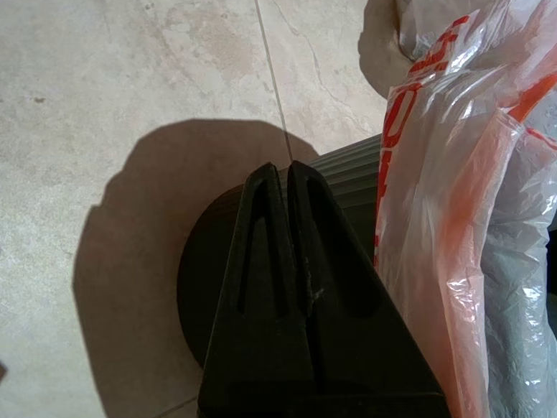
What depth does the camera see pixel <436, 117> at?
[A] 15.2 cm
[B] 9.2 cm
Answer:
[A]
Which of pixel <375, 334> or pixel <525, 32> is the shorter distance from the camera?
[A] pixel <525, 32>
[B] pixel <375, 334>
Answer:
[B]
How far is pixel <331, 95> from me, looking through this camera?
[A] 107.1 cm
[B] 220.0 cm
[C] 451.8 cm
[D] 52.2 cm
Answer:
[D]
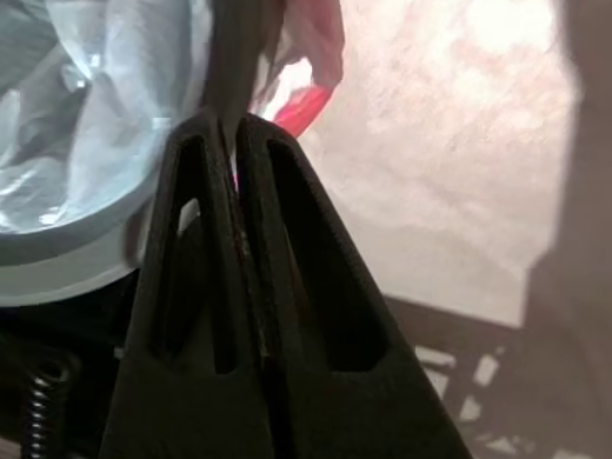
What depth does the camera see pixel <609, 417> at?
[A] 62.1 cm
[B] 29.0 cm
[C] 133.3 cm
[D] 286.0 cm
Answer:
[A]
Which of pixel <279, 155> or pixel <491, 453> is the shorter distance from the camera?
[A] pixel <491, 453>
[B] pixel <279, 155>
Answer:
[B]
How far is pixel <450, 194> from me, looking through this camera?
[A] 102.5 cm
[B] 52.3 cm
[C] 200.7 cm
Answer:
[B]
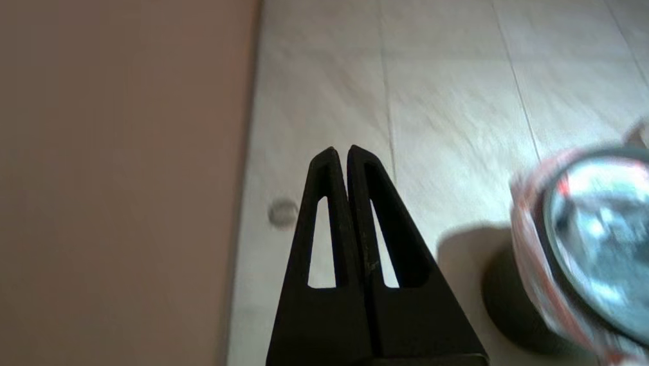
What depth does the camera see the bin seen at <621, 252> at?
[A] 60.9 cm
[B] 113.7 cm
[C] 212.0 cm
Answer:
[A]
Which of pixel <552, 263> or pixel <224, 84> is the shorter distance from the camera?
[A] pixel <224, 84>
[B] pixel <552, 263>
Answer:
[B]
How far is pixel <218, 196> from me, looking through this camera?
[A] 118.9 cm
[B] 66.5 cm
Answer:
[B]
